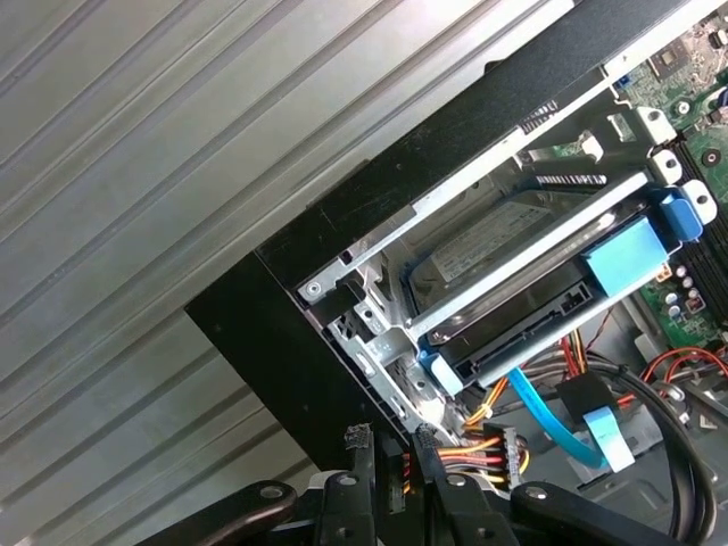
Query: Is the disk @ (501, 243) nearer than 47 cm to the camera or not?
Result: Yes
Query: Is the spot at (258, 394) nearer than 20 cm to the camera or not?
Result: Yes
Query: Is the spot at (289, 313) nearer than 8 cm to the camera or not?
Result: No
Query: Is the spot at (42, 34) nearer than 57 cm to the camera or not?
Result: Yes
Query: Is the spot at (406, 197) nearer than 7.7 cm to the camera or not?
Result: No
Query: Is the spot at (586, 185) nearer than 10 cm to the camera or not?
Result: No
